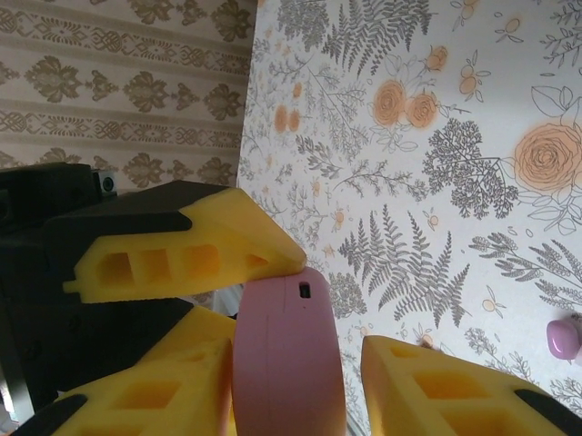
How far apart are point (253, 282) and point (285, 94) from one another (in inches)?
17.21

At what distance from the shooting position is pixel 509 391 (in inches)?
2.43

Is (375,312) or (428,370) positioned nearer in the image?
(428,370)

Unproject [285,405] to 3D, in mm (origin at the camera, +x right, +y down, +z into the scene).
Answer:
(-2, 40, 75)

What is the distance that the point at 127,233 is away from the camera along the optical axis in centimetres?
9.4

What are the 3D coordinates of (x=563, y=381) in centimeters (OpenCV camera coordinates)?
(15.7, 9.5, 20.5)

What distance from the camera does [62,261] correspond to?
9.4cm

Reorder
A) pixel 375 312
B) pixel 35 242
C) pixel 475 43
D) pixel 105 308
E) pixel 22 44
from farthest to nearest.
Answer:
1. pixel 22 44
2. pixel 375 312
3. pixel 475 43
4. pixel 105 308
5. pixel 35 242

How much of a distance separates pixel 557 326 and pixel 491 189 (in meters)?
0.09

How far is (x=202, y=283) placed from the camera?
10.1 centimetres

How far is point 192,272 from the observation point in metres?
0.10

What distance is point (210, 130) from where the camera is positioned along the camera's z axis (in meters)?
0.69

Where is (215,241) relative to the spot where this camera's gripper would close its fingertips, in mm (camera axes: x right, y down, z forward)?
(-23, -29, 4)

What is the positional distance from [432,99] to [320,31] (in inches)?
7.85

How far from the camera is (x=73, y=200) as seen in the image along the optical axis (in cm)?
12.7

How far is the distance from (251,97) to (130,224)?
1.793ft

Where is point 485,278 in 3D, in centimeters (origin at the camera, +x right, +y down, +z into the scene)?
(13.3, 4.2, 24.6)

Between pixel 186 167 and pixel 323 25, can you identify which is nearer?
pixel 323 25

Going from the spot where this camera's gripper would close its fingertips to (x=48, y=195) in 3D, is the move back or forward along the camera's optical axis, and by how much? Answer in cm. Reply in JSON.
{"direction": "forward", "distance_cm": 2.4}

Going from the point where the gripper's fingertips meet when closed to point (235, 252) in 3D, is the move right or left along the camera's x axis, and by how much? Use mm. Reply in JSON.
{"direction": "left", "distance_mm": 17}

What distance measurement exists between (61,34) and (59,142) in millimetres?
164

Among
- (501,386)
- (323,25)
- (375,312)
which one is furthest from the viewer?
(323,25)

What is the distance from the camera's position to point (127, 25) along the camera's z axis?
0.56 metres

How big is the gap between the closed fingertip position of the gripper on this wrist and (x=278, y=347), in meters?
0.02

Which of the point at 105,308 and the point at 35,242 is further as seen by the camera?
the point at 105,308

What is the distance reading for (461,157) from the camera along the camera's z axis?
259mm

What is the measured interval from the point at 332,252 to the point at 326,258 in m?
0.02
